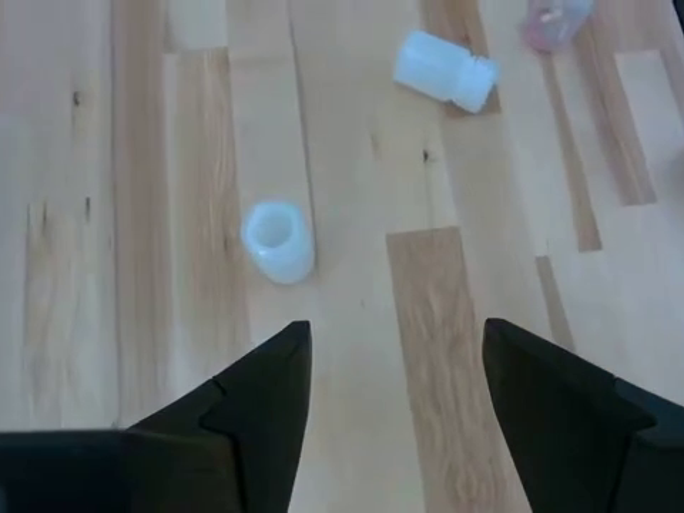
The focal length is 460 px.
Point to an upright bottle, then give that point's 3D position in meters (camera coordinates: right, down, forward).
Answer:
(278, 241), at (-0.031, -0.007, 0.229)

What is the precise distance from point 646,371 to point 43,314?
0.36 metres

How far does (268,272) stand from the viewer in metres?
0.26

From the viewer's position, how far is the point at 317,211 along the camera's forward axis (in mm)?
290

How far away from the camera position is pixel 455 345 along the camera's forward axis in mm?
269

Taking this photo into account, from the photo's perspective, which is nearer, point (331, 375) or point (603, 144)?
point (331, 375)

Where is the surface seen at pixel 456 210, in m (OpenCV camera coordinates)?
(0.072, -0.029, 0.290)

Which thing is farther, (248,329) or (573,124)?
(573,124)

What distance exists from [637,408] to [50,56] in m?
0.38

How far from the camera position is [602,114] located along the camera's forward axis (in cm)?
30.6

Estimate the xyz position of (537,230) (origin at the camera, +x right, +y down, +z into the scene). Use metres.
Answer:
(0.123, -0.017, 0.286)

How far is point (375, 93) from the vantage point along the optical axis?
311 mm

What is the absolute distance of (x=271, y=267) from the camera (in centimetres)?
24.0

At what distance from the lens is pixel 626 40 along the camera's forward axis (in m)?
0.32

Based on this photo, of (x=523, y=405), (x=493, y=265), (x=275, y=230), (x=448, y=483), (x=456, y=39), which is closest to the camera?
(x=523, y=405)

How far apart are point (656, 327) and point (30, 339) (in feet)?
1.22

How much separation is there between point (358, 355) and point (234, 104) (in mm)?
182

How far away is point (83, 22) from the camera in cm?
32.5
